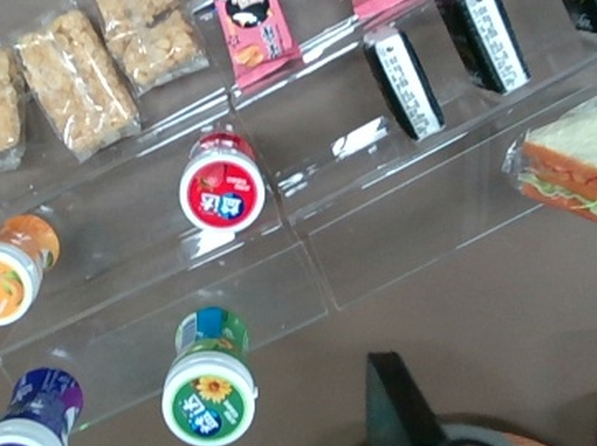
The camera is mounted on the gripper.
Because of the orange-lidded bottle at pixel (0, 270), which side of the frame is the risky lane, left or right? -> left
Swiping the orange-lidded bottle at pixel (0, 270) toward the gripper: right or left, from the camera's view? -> right
